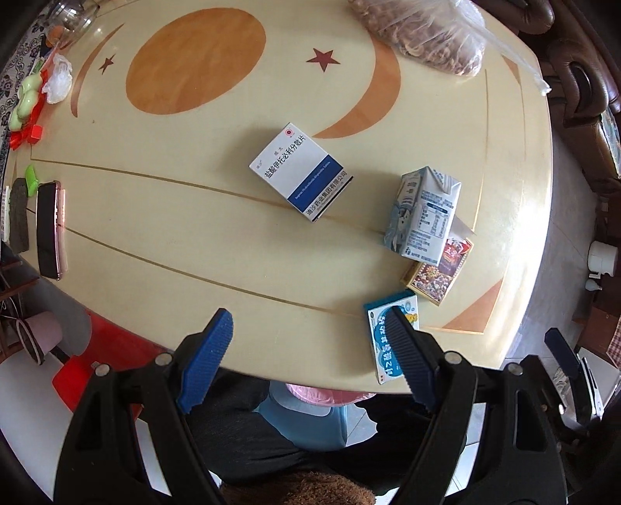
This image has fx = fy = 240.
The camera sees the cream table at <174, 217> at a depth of 23.5 centimetres.
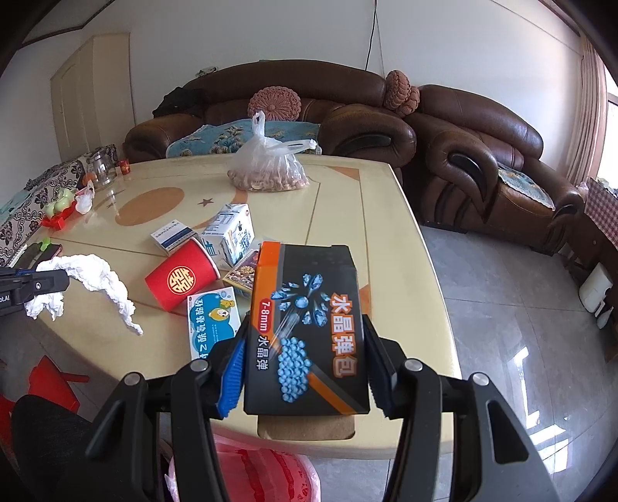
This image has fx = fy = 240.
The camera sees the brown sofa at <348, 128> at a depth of 98.5 centimetres.
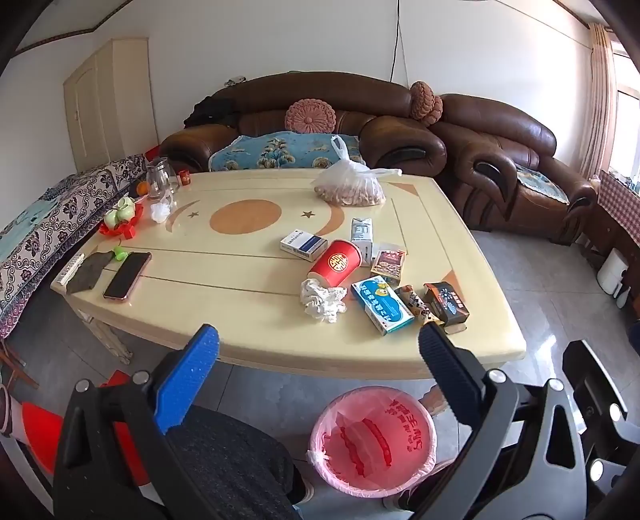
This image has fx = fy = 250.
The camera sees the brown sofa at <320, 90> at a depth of 153.2 centimetres.
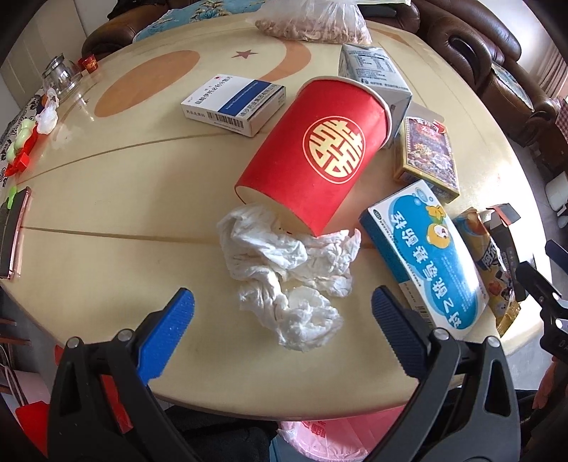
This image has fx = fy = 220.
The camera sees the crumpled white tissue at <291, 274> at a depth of 11.6 centimetres.
